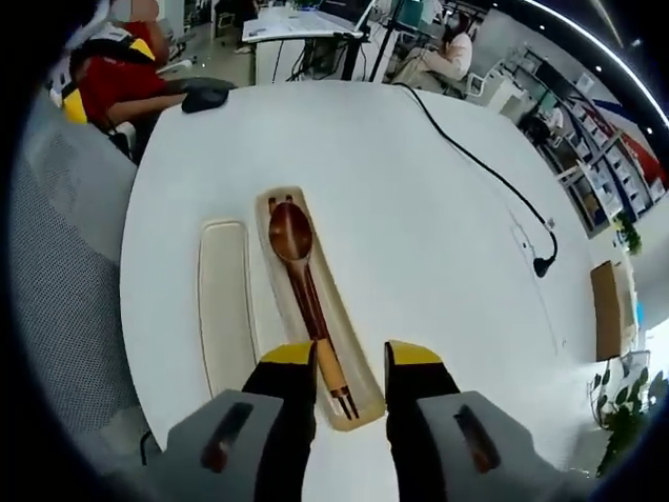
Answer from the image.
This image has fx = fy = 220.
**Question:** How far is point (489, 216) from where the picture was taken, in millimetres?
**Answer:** About 299mm.

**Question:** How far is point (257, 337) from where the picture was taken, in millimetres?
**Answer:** About 182mm.

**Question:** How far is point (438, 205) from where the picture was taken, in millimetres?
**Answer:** About 283mm.

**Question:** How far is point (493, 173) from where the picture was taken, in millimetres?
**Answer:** About 318mm.

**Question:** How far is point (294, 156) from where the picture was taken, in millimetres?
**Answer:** About 277mm.

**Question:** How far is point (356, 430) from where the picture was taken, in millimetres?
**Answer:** About 156mm.

